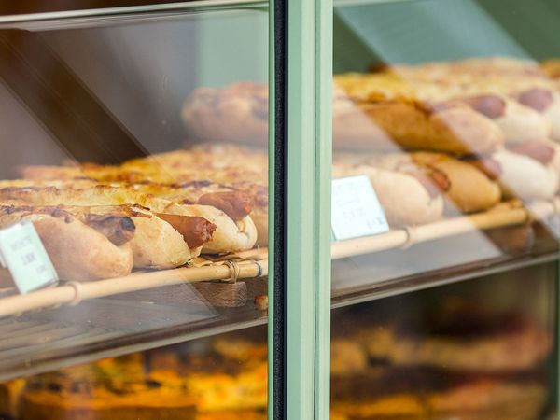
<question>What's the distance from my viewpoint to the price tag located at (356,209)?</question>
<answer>809 millimetres from the camera.</answer>
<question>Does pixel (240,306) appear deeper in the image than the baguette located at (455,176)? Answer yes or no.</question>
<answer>No</answer>
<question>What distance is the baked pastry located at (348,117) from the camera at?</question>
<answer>I'd say 880 millimetres.</answer>
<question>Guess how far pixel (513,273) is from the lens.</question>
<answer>Around 952 millimetres.</answer>
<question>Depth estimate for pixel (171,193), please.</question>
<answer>741 millimetres.</answer>
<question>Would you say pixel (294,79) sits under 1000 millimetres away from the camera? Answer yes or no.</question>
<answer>Yes</answer>
